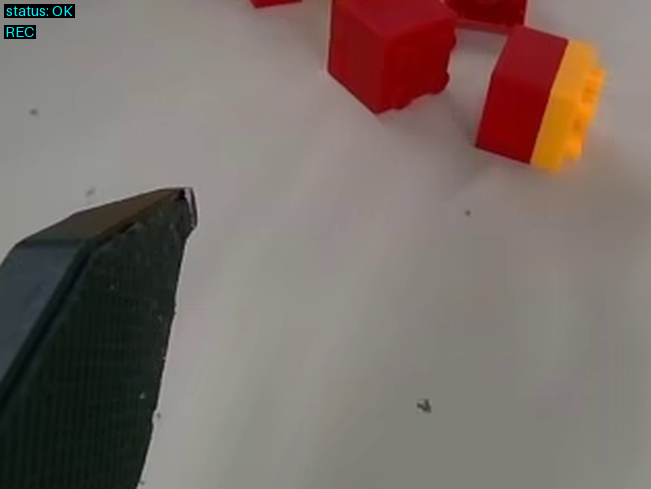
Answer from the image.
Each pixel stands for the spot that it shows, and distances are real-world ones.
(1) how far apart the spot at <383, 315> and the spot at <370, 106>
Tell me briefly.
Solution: roughly 3.3 inches
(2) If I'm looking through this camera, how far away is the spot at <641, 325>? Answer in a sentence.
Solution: Its depth is about 8.5 inches.
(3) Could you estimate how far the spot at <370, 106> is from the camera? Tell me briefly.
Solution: About 10.7 inches from the camera.
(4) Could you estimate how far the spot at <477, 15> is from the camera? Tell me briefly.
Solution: Roughly 11.7 inches.
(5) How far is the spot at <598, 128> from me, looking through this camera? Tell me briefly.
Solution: Somewhere near 10.7 inches.
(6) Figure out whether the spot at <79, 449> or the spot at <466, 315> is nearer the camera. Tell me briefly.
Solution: The spot at <79, 449>, by the look of it.
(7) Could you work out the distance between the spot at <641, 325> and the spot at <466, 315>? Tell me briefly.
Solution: Best guess: 1.9 inches.
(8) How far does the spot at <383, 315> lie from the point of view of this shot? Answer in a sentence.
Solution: It's 8.6 inches away.
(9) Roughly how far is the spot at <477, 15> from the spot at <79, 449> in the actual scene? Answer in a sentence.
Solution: That's roughly 10.1 inches.
